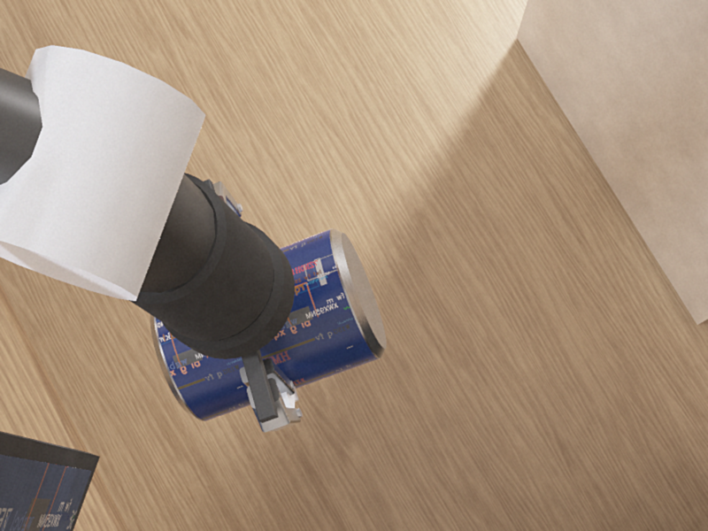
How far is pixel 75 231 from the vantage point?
1.453 ft

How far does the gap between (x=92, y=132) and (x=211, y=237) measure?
0.10 metres

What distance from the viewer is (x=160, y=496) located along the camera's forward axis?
1648mm

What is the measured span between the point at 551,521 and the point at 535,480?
5.6 centimetres

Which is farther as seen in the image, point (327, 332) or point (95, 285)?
point (327, 332)

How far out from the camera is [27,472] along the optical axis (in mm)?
602

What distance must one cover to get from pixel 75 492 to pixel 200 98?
110.0cm

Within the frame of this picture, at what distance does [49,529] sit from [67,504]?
0.03 m

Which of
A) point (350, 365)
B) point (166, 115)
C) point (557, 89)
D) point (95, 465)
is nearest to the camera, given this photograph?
point (166, 115)

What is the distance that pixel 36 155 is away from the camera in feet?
1.47

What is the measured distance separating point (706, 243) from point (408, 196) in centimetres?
41.3

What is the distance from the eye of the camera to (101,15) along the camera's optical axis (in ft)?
5.83

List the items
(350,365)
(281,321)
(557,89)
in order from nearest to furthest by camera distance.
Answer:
1. (281,321)
2. (350,365)
3. (557,89)

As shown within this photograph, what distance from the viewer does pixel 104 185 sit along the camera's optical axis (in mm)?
448

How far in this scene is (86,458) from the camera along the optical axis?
714 millimetres

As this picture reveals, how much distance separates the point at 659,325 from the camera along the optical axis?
1686 mm

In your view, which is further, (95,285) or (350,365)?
(350,365)

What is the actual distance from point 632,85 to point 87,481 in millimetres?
921

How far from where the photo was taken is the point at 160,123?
1.507 ft

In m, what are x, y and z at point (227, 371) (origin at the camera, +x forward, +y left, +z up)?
(0.662, 0.066, -0.055)

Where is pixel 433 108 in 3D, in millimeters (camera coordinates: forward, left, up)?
(1746, -108, 214)

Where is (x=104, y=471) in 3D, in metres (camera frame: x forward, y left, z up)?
(1.655, 0.322, -0.266)

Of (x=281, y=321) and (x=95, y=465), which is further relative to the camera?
(x=95, y=465)
